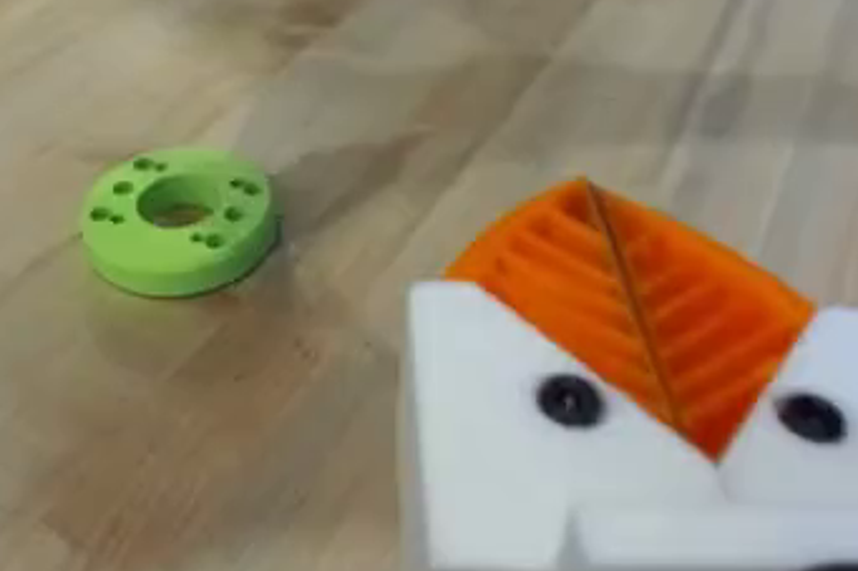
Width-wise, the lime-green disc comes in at 3.4 inches.
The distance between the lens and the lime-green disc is 17.2 inches.
